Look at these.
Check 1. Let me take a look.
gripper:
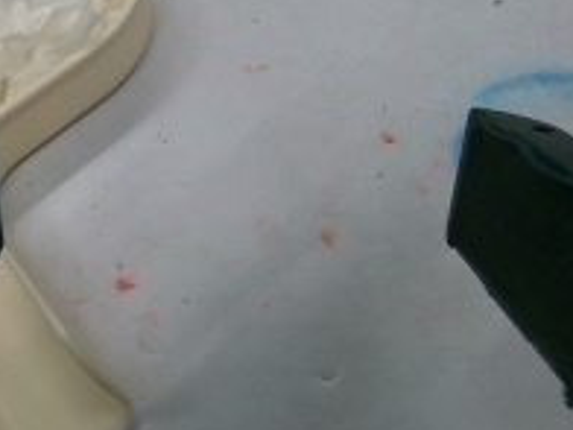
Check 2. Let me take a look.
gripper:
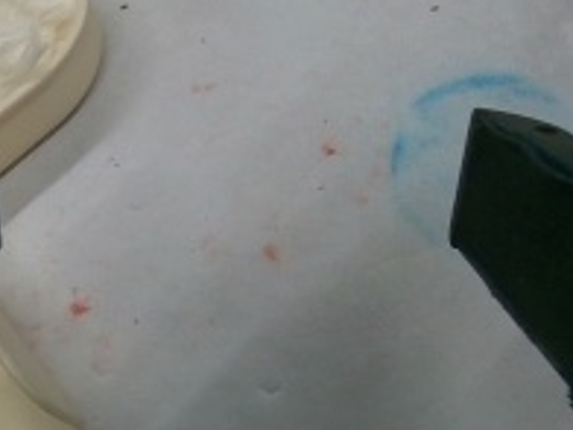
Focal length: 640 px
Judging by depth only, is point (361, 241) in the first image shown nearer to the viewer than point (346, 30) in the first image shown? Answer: yes
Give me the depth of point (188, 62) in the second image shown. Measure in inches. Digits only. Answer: 6.8
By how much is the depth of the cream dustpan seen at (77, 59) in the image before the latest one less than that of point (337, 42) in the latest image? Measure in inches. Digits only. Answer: 0.9
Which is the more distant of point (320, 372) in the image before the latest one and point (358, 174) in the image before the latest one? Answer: point (358, 174) in the image before the latest one
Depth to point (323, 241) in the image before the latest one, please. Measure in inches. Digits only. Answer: 5.5
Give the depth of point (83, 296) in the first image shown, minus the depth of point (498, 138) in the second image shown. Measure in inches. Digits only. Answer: 1.7
